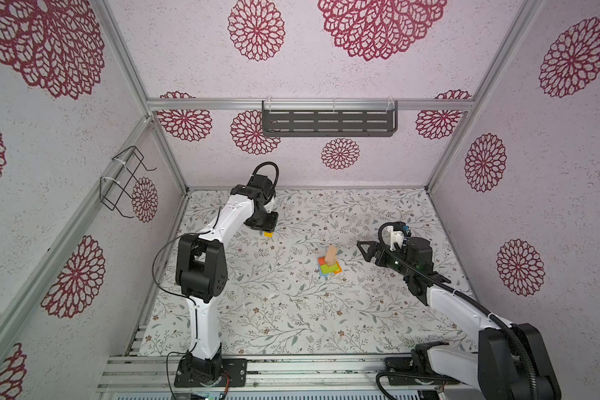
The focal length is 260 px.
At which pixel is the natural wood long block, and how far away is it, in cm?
(330, 257), 89.0 cm
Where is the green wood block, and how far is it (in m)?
(326, 269), 0.947 m
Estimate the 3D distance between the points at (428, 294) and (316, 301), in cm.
38.7
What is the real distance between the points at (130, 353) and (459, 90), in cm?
141.3
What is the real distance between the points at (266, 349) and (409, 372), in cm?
42.3
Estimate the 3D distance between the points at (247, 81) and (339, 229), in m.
0.658
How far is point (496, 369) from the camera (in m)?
0.420
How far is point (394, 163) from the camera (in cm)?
118.8
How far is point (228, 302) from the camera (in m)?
0.891
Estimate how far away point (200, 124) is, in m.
1.025
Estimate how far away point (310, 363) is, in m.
0.780
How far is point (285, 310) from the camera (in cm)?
87.7
